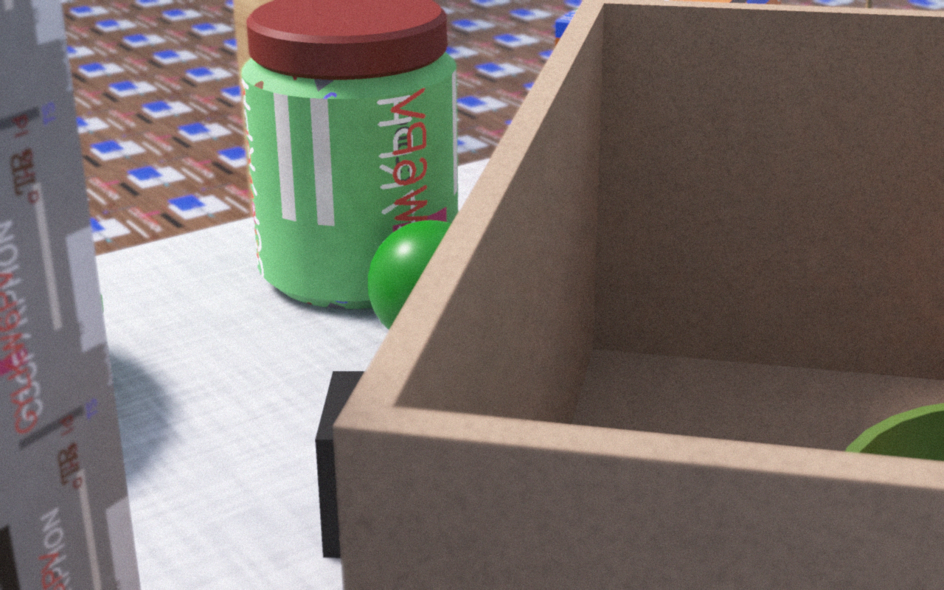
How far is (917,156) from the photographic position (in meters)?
0.417

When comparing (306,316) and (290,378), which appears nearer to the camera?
(290,378)

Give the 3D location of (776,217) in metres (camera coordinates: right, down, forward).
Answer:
(0.095, -0.024, 0.434)

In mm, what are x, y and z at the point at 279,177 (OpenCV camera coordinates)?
(-67, -41, 484)

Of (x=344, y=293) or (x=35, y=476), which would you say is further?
(x=344, y=293)

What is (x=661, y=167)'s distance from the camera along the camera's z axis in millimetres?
435

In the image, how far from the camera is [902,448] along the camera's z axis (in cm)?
32.9

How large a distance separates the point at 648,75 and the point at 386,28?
3.80 inches

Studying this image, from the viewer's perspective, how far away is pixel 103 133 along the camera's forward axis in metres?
3.084

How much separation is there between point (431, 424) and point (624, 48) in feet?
0.822

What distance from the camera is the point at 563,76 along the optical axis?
0.348 m

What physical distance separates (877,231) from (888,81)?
4.8cm

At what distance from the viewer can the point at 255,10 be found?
19.37 inches

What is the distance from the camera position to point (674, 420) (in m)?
0.424

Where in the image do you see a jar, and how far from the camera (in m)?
(346,137), 0.469 m

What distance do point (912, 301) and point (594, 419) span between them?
0.354 ft

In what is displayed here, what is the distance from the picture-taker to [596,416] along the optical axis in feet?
1.401

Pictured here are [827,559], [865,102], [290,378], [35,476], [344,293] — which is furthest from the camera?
[344,293]
